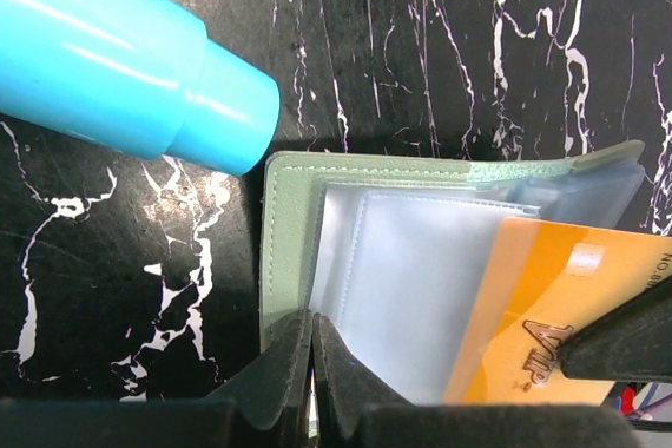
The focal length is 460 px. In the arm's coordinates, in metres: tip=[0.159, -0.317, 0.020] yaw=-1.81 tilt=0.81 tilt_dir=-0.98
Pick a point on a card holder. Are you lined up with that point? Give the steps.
Card holder: pixel (290, 217)
Going straight down, the gripper lands at: (299, 318)
Gap right in the picture ≈ -0.008 m
Gap up in the picture ≈ 0.037 m
Picture right, in the arm's axes = (cos(yaw), sin(yaw)) = (cos(-1.81), sin(-1.81)) = (-0.237, -0.972)
Picture up, in the arm's axes = (-sin(yaw), cos(yaw)) = (0.972, -0.237)
Move = gap right × picture right + gap up × picture up = -0.008 × (-0.237, -0.972) + 0.037 × (0.972, -0.237) = (0.038, -0.001) m
New position = tip + move = (0.159, -0.317) + (0.038, -0.001) = (0.197, -0.318) m
Distance to move = √(0.038² + (-0.001)²) = 0.038 m
Lined up (within 0.02 m)? 0.038 ≥ 0.02, so no
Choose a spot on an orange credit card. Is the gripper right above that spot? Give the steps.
Orange credit card: pixel (551, 289)
Going straight down, the gripper lands at: (299, 318)
Gap right in the picture ≈ 0.058 m
Gap up in the picture ≈ 0.014 m
Picture right, in the arm's axes = (cos(yaw), sin(yaw)) = (cos(-1.81), sin(-1.81)) = (-0.237, -0.972)
Picture up, in the arm's axes = (-sin(yaw), cos(yaw)) = (0.972, -0.237)
Move = gap right × picture right + gap up × picture up = 0.058 × (-0.237, -0.972) + 0.014 × (0.972, -0.237) = (0.000, -0.060) m
New position = tip + move = (0.159, -0.317) + (0.000, -0.060) = (0.159, -0.377) m
Distance to move = √(0.000² + (-0.060)²) = 0.060 m
Lined up (within 0.02 m)? 0.060 ≥ 0.02, so no
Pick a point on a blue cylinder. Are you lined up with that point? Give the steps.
Blue cylinder: pixel (101, 65)
Going straight down, the gripper lands at: (299, 318)
Gap right in the picture ≈ -0.059 m
Gap up in the picture ≈ 0.072 m
Picture right, in the arm's axes = (cos(yaw), sin(yaw)) = (cos(-1.81), sin(-1.81)) = (-0.237, -0.972)
Picture up, in the arm's axes = (-sin(yaw), cos(yaw)) = (0.972, -0.237)
Move = gap right × picture right + gap up × picture up = -0.059 × (-0.237, -0.972) + 0.072 × (0.972, -0.237) = (0.084, 0.040) m
New position = tip + move = (0.159, -0.317) + (0.084, 0.040) = (0.243, -0.277) m
Distance to move = √(0.084² + 0.040²) = 0.093 m
Lined up (within 0.02 m)? 0.093 ≥ 0.02, so no
